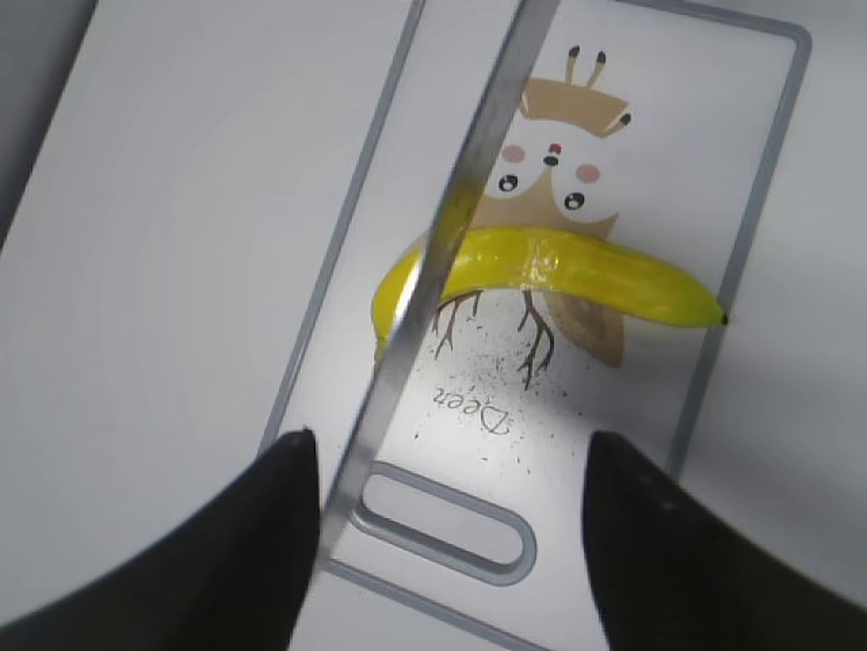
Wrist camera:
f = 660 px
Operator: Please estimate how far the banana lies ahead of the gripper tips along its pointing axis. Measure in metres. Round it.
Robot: about 0.22 meters
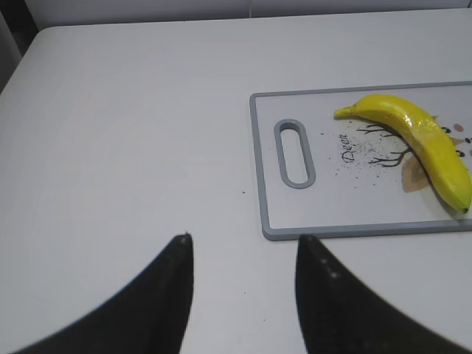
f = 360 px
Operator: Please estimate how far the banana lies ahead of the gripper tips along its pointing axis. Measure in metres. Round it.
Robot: about 0.34 meters
